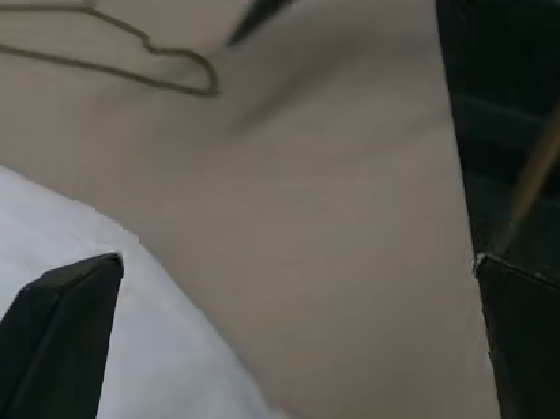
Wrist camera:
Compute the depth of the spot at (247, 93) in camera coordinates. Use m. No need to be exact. 0.35 m
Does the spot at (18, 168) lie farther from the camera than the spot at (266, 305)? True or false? True
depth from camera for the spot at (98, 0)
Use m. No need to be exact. 0.44 m
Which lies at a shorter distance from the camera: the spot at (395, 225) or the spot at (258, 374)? The spot at (258, 374)
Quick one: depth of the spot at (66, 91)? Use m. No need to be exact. 0.34 m
